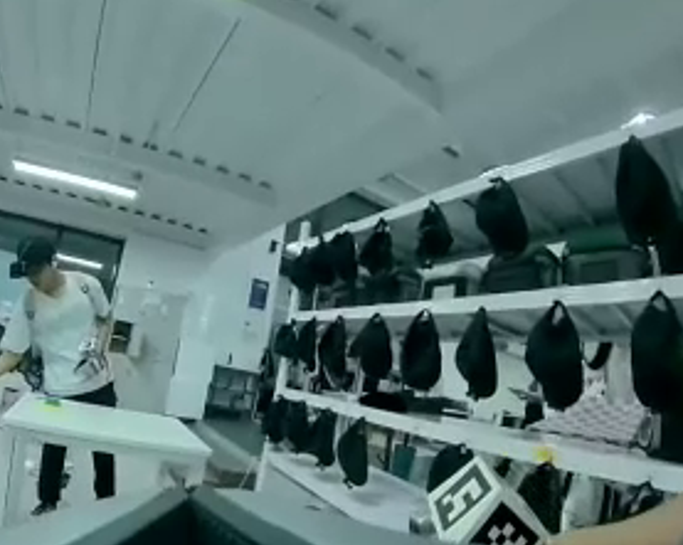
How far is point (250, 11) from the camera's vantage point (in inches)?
62.36

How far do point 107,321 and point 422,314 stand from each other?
1514 mm

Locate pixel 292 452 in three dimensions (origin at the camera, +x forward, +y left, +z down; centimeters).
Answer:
(188.8, 21.2, 96.0)

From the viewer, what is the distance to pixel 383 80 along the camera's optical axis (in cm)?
206.0

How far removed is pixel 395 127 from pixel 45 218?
13.347ft

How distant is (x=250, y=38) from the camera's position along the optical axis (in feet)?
6.476

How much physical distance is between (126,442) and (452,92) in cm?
253.6

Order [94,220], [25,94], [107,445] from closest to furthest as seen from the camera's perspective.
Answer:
[107,445] < [25,94] < [94,220]

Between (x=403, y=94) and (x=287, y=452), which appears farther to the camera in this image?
(x=403, y=94)

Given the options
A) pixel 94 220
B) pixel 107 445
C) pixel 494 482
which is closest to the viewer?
pixel 494 482

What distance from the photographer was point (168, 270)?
435.1cm

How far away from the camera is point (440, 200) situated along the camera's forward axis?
1541 millimetres

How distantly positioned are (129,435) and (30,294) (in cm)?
87.5

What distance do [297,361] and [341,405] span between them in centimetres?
41.9

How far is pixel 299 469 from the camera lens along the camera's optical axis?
167.7cm

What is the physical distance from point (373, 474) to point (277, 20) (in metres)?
2.323

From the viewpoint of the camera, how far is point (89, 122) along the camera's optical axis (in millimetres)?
2530

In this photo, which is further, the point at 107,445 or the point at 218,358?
the point at 218,358

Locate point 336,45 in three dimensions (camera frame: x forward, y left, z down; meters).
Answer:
(1.838, -0.045, -1.144)

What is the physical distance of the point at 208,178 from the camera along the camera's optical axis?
331.8 cm

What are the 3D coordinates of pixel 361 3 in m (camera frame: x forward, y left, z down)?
(1.793, -0.196, -1.349)

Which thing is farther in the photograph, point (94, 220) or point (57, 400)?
point (94, 220)

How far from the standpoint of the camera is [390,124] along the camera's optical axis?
2768 mm
